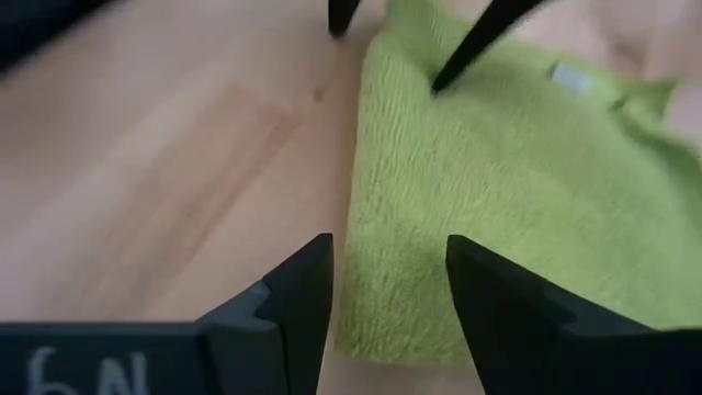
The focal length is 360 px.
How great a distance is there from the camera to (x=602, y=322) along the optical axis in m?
0.062

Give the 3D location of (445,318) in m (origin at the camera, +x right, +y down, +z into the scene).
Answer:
(0.031, 0.040, 0.120)

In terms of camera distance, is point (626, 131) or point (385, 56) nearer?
point (385, 56)

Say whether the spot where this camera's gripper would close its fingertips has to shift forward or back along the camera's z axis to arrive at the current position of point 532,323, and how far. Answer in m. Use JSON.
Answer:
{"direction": "back", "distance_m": 0.044}

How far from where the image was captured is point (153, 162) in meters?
0.125

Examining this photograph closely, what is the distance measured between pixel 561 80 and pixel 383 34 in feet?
0.309

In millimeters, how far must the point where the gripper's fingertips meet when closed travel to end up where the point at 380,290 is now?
15

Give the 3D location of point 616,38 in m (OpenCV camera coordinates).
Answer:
(0.168, -0.102, 0.226)

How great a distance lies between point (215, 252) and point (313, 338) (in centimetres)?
4.8

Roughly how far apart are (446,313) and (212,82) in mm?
125

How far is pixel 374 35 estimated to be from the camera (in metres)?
0.175

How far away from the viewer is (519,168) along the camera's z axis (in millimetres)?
154

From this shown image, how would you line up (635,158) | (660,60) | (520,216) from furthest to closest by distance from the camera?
(660,60) > (635,158) > (520,216)

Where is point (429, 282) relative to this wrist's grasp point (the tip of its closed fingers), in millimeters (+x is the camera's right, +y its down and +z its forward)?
(16, 10, 14)

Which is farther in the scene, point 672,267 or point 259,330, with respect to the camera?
point 672,267

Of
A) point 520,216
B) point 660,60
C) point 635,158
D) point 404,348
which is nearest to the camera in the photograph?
point 404,348

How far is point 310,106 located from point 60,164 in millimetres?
90

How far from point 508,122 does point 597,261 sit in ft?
0.227

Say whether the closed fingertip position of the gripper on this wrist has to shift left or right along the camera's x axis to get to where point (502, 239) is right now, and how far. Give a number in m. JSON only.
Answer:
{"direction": "right", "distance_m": 0.048}

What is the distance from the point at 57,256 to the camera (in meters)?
0.108

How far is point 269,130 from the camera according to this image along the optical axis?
0.464ft

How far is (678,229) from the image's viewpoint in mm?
159

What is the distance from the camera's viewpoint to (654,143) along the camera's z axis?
0.581 feet

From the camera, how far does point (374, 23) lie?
178 millimetres

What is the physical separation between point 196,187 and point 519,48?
167mm

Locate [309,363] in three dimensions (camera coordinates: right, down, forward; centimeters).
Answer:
(-1.1, 4.2, 9.1)

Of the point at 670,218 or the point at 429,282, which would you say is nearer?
the point at 429,282
